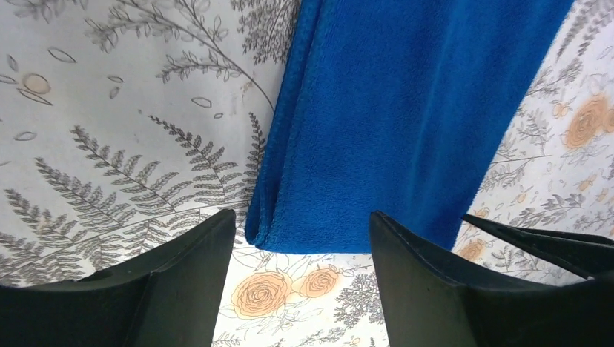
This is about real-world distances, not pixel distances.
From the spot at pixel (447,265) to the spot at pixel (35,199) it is 159 mm.
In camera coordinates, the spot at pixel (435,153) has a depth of 196 mm.
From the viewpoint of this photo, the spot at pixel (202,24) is 128 mm away.
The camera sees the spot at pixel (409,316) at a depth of 90 mm.
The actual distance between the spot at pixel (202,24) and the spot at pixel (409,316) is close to 129 mm.
